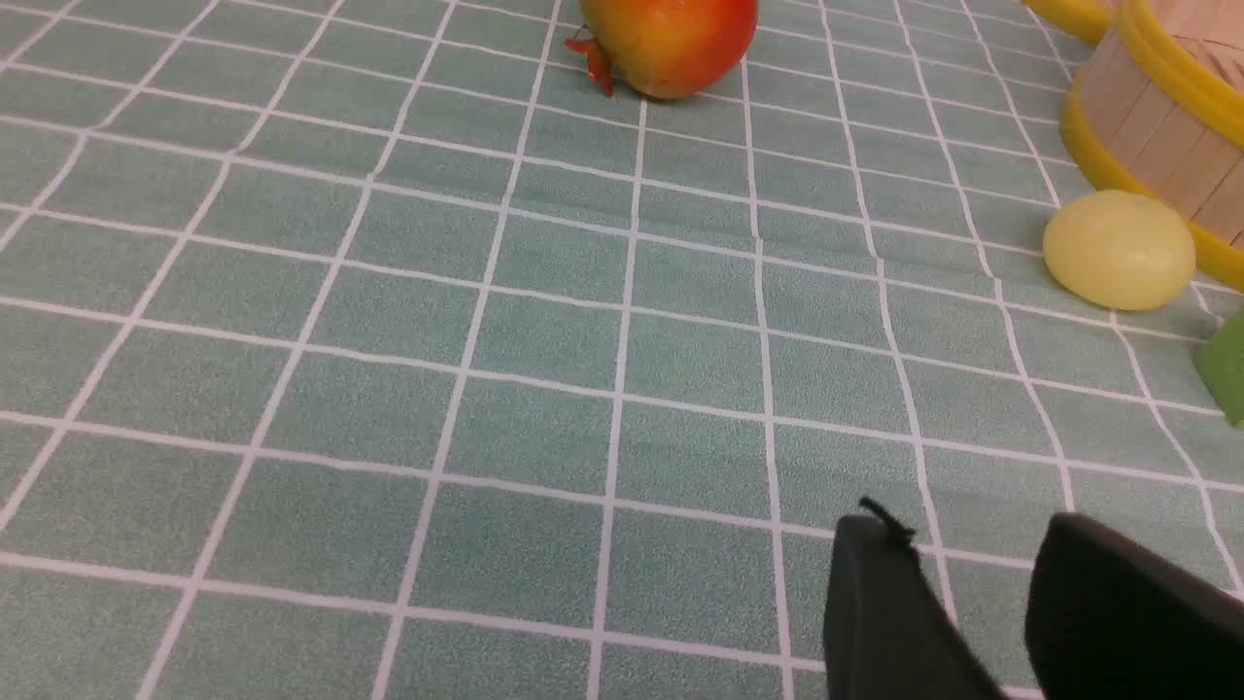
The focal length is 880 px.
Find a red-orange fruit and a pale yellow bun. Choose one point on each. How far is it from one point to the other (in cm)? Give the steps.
Red-orange fruit: at (671, 43), depth ≈ 34.9 cm
Pale yellow bun: at (1119, 250), depth ≈ 32.4 cm
Difference in the image plane ≈ 18.4 cm
Depth difference = 34.9 - 32.4 = 2.5 cm
Straight-line distance = √(difference in the image plane² + depth difference²) = √(18.4² + 2.5²) = 18.6 cm
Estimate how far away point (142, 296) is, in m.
0.252
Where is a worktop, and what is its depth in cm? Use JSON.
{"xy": [437, 388], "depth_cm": 25.1}
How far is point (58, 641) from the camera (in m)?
0.183
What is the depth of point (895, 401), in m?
0.284
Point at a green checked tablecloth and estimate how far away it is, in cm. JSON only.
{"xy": [486, 388], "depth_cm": 25.4}
